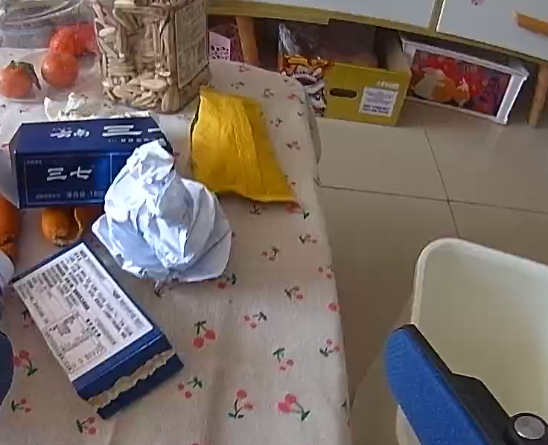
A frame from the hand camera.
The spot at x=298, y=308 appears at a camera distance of 29.1 centimeters.
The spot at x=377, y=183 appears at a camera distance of 86.2 centimeters.
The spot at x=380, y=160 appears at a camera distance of 91.0 centimeters.
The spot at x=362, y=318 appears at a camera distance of 66.5 centimeters.
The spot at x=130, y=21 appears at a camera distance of 34.8 centimeters.
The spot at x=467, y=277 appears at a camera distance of 42.4 centimeters.
